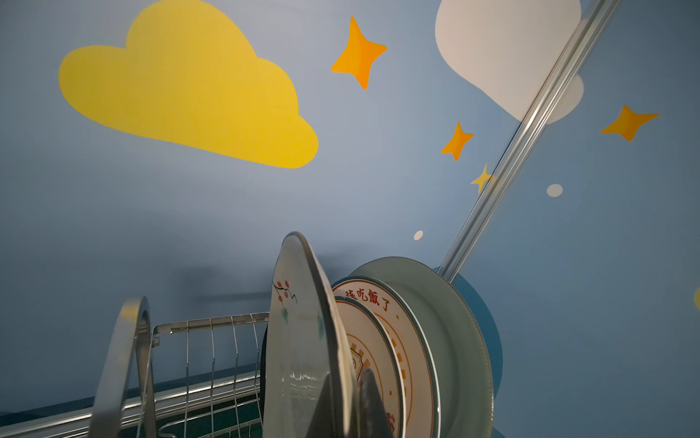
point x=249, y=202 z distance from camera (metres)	0.34
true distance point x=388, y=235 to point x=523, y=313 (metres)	0.34
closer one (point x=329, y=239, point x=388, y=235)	point x=329, y=239
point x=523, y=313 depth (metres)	0.54
